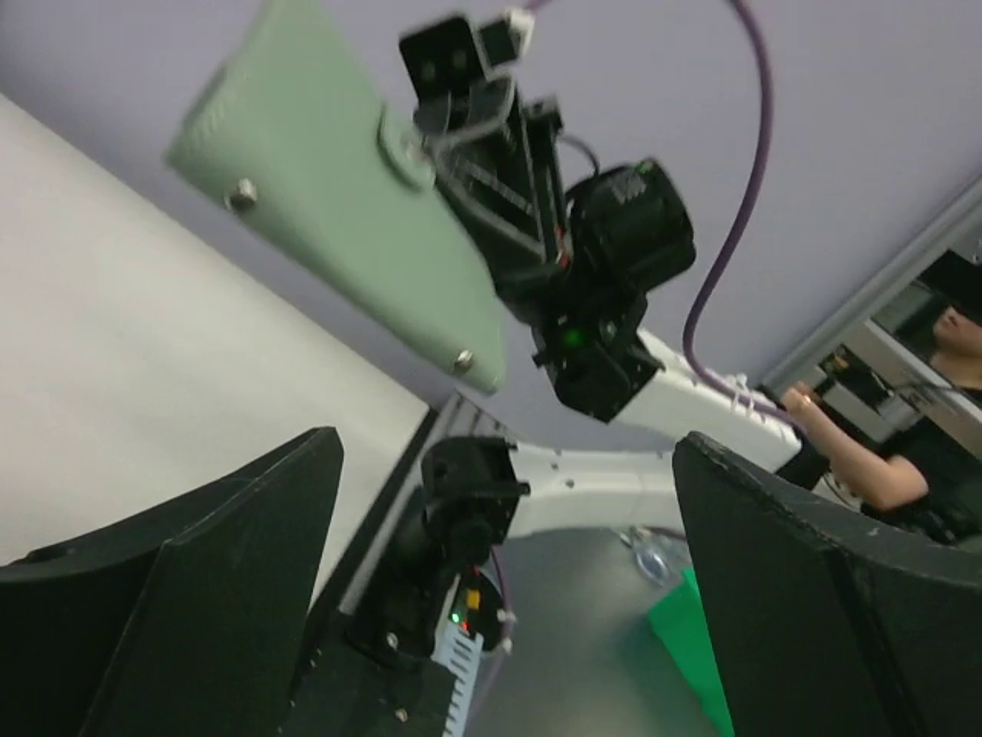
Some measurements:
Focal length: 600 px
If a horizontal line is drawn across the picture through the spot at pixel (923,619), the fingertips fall above it.
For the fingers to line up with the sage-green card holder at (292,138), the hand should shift 49 millimeters left.
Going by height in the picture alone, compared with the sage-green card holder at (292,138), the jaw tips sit lower.
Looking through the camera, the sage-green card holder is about 138 millimeters away.
